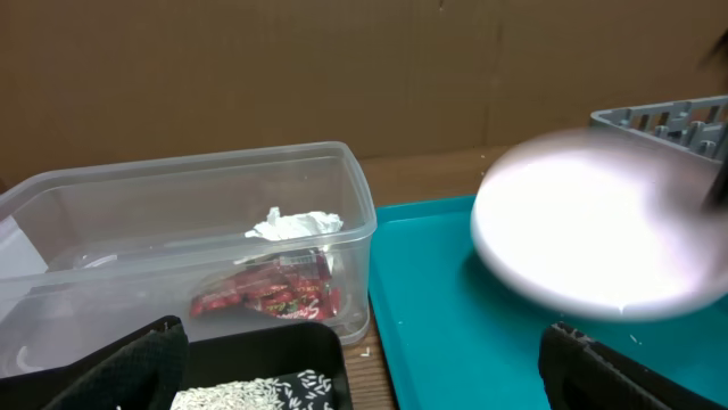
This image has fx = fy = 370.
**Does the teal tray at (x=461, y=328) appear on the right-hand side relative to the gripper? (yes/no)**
Yes

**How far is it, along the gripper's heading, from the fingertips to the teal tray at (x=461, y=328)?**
160 millimeters

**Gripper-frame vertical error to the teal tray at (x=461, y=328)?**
154 millimeters down

